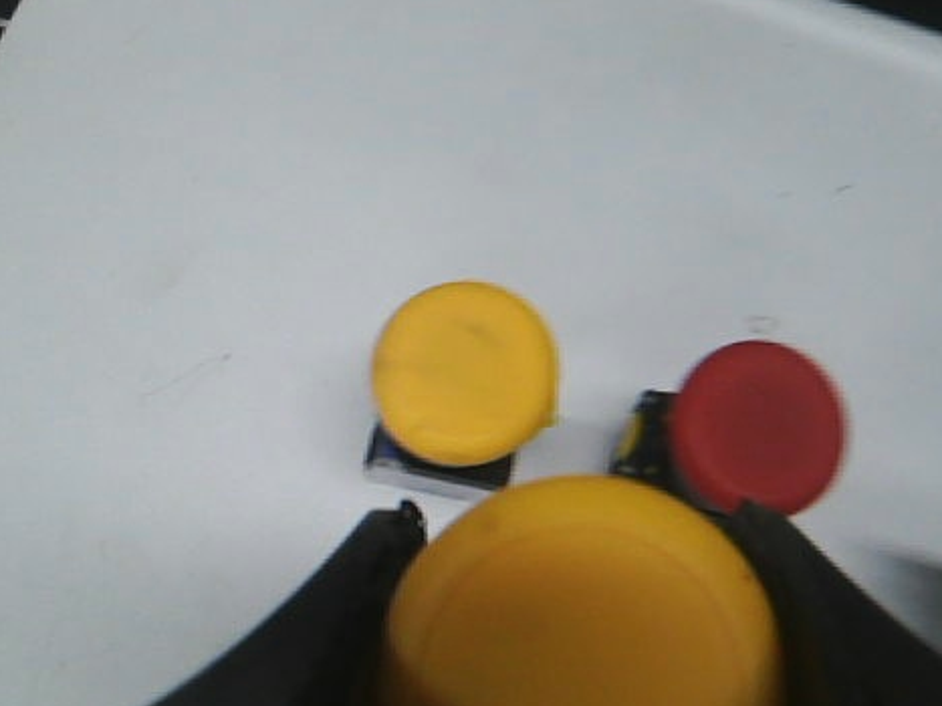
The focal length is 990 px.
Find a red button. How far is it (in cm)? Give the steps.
Pixel: (757, 420)
Edge pixels: (670, 424), (843, 429)
Size in the image = √((843 − 670)² + (429 − 424)²) = 173 px
Actual size ≈ 3.4 cm
Depth = focal length × actual size ÷ size in the image = 990 × 3.4 ÷ 173 = 19.5 cm
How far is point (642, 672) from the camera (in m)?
0.09
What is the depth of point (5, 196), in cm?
25.7
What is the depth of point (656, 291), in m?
0.28
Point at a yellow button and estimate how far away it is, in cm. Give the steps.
Pixel: (464, 356)
Edge pixels: (464, 281), (464, 464)
Size in the image = 464 − 281 = 183 px
Actual size ≈ 3.5 cm
Depth = focal length × actual size ÷ size in the image = 990 × 3.5 ÷ 183 = 18.9 cm
